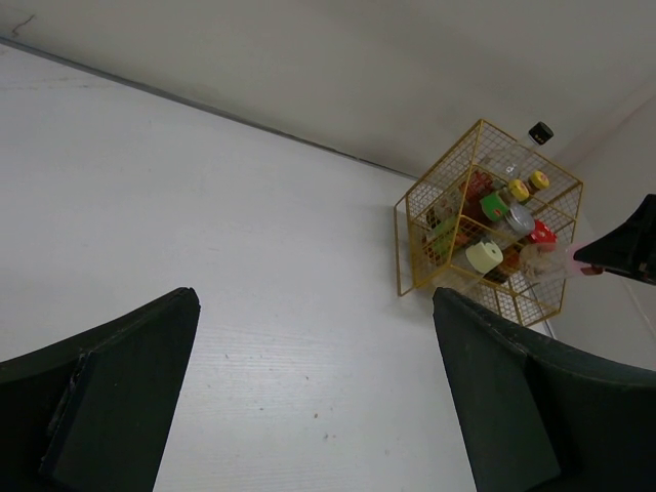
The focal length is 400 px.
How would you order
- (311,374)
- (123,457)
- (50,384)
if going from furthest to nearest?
1. (311,374)
2. (123,457)
3. (50,384)

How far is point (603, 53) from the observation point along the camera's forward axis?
2.391ft

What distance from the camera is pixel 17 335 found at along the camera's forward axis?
0.380 m

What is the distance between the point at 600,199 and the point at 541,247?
0.368 metres

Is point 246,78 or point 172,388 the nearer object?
point 172,388

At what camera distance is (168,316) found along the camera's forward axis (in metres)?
0.120

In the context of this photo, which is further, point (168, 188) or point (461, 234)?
point (461, 234)

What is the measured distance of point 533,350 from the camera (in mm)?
88

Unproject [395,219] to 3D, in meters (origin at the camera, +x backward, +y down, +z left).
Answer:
(-0.773, -0.061, -0.124)

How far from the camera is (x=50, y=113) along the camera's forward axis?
52.0cm

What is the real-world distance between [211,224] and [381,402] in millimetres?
338

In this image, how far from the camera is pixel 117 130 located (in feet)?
1.833

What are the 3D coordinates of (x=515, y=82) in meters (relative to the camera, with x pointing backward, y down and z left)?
(-0.751, -0.320, -0.348)

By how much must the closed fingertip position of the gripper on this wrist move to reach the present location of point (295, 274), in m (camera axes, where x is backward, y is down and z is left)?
(-0.438, 0.016, 0.045)

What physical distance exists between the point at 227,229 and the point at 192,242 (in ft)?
0.189

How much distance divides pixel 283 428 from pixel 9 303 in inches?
12.24

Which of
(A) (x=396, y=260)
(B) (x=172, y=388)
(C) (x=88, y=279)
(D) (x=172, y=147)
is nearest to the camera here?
(B) (x=172, y=388)

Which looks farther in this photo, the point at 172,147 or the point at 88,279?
the point at 172,147

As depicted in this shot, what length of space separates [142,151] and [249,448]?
1.370 ft

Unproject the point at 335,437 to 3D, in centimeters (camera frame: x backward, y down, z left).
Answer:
(-48.8, 22.6, -0.6)

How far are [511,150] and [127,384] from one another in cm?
66.0

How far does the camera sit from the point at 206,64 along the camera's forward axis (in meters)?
0.628

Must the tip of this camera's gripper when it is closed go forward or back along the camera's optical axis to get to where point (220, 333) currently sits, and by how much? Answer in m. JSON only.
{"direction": "forward", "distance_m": 0.334}

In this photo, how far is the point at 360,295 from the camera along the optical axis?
62.9 centimetres

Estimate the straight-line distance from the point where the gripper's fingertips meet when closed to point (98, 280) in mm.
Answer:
388

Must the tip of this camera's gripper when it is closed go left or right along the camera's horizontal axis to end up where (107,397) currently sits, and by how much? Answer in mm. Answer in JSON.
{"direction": "left", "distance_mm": 43}

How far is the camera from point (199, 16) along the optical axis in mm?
568
